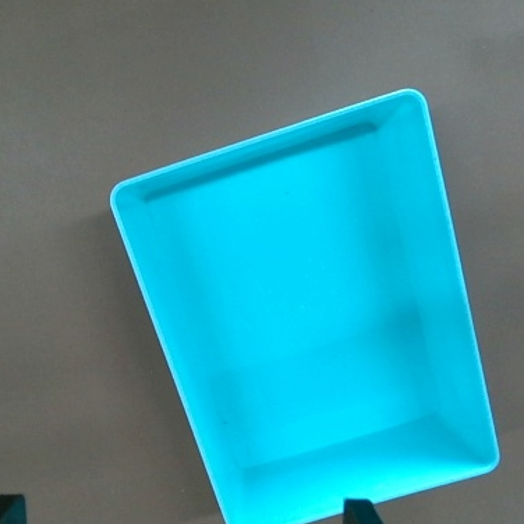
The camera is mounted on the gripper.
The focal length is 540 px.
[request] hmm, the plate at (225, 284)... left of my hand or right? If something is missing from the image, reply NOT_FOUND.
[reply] NOT_FOUND
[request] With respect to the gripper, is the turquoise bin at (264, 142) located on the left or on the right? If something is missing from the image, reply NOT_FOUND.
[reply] right
